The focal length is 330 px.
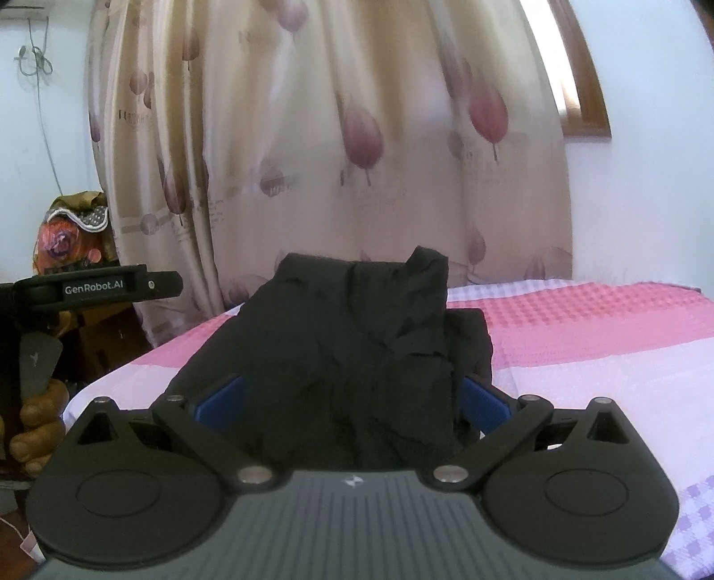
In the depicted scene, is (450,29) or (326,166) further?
(326,166)

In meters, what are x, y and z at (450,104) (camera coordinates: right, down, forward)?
(0.183, -0.393, 0.562)

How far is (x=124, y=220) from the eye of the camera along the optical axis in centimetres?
93.2

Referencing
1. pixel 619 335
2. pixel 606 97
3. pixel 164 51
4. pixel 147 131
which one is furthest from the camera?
pixel 147 131

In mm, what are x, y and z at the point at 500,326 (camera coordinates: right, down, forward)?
(220, 38, 481)

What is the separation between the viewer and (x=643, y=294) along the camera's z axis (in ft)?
1.596

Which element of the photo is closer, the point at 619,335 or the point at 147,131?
the point at 619,335

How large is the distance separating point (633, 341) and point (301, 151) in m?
0.785

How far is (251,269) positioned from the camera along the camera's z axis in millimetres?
904

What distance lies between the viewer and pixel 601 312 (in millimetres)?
453

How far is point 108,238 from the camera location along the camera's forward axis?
946mm

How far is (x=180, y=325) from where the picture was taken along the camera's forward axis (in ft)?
3.547

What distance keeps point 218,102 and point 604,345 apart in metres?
0.979

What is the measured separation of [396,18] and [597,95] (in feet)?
1.526

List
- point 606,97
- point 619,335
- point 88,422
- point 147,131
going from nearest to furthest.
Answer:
point 88,422, point 619,335, point 606,97, point 147,131

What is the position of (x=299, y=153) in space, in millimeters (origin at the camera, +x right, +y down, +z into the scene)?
(-145, -366, 757)

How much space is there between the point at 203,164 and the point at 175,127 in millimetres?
179

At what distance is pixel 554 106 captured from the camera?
50.7 cm

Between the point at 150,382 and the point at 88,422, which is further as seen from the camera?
the point at 150,382

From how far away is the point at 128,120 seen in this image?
2.869 ft

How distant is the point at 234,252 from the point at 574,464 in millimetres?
925

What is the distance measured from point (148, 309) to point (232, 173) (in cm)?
60.1

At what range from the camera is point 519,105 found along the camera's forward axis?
1.707 feet
